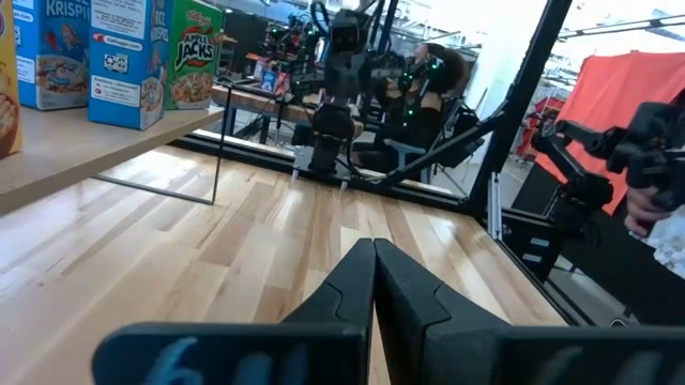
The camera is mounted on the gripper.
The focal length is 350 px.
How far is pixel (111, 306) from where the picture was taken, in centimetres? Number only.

30.2

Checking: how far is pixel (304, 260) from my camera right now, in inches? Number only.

17.8

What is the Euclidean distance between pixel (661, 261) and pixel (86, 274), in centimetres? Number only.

313.7

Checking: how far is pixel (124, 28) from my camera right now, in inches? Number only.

10.5

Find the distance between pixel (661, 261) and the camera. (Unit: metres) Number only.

2.321

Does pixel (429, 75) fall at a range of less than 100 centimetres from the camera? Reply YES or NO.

NO.

